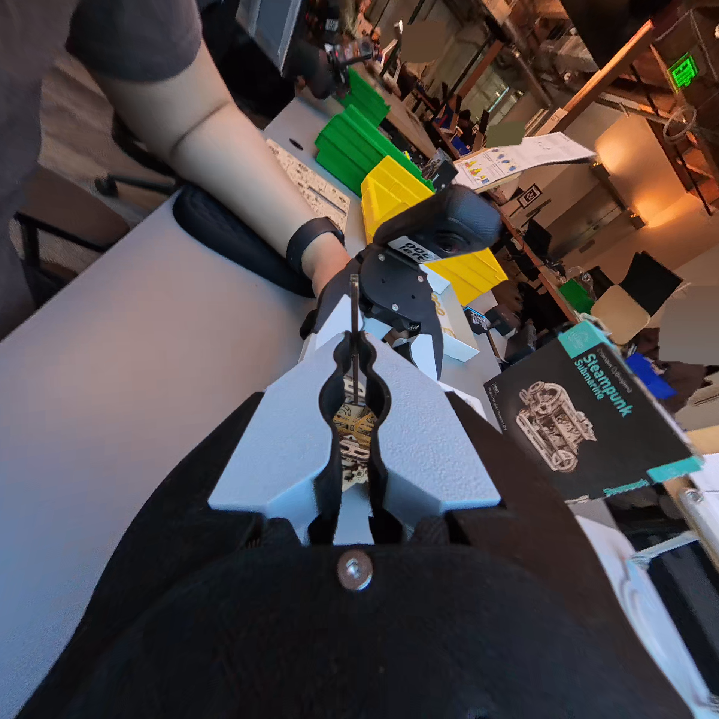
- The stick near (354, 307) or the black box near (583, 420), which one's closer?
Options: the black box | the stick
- the stick
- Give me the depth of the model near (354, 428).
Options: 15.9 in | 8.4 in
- 8.4 in
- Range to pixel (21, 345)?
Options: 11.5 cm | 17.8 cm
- 17.8 cm
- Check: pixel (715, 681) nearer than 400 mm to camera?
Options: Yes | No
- No
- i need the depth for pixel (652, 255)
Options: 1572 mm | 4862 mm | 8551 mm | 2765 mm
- 4862 mm
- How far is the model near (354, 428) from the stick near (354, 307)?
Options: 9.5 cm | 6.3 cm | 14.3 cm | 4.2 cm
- 9.5 cm
